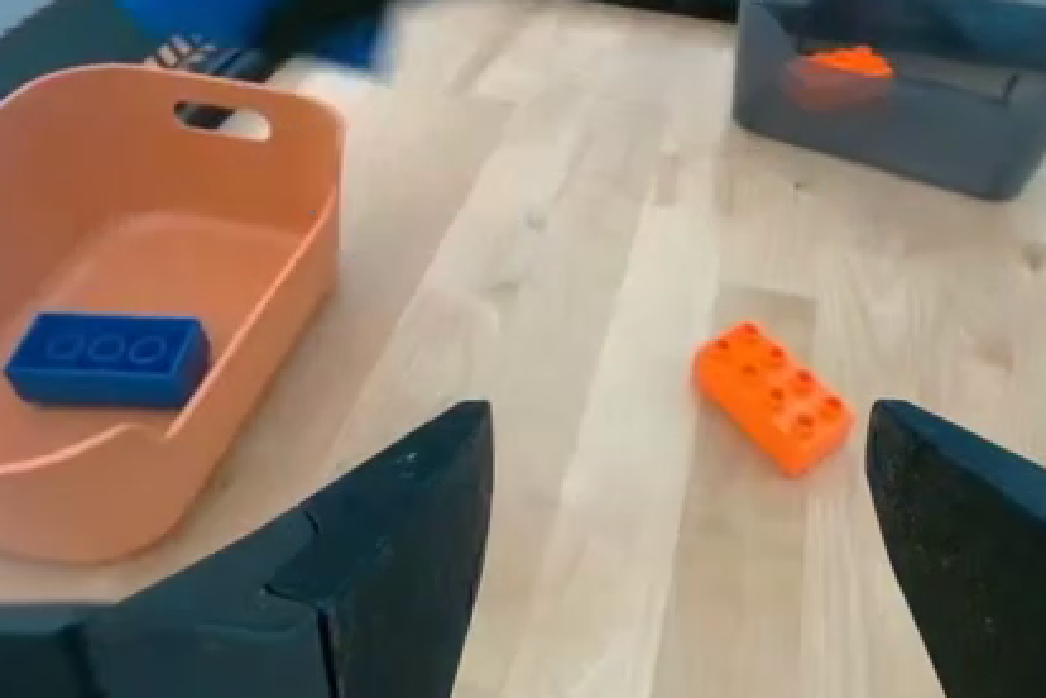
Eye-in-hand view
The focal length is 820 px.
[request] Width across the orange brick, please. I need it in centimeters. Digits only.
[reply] 3.7
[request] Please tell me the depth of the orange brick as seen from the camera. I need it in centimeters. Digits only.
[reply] 33.1
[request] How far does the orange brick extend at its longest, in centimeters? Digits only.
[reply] 6.8
